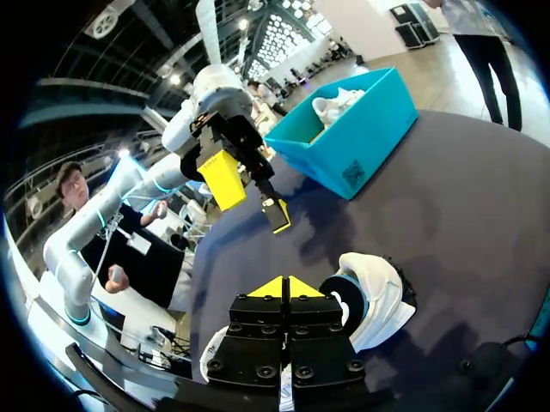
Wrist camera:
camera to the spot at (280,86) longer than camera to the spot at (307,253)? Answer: Yes.
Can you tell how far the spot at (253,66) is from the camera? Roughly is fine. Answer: About 547 cm from the camera.
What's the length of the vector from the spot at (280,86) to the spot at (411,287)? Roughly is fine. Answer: 746 cm or so.
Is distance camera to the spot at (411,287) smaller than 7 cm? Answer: No.
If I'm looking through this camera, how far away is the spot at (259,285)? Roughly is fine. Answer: 38 cm from the camera.
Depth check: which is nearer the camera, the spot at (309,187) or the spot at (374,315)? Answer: The spot at (374,315), it seems.
